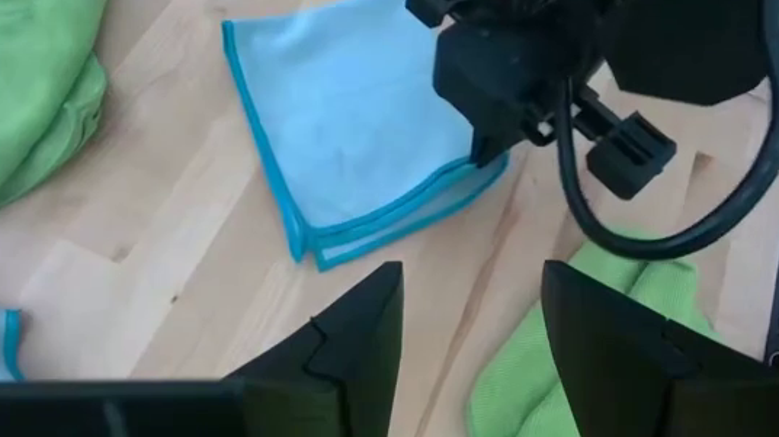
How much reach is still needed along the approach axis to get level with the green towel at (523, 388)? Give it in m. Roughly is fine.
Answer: 0.16
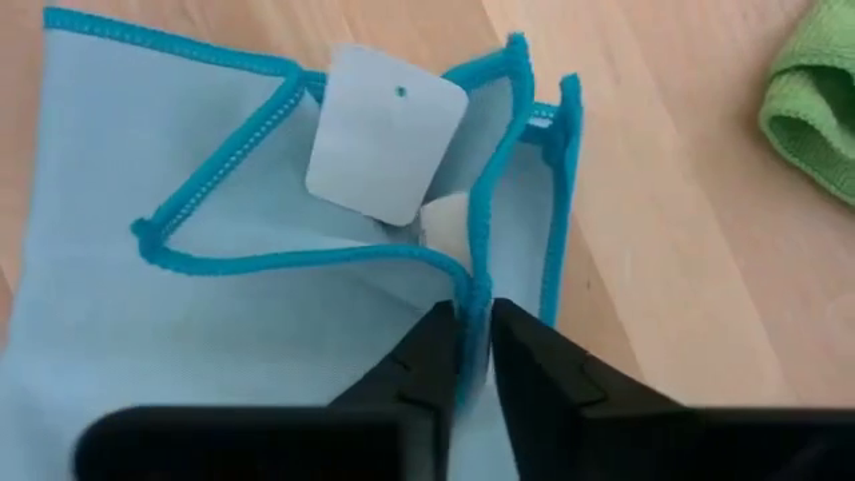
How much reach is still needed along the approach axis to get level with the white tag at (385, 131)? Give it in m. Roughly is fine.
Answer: 0.03
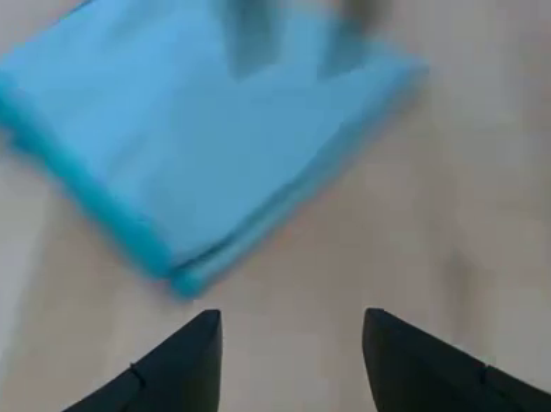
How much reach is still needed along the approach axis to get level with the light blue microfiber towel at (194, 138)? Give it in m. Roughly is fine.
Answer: 0.14
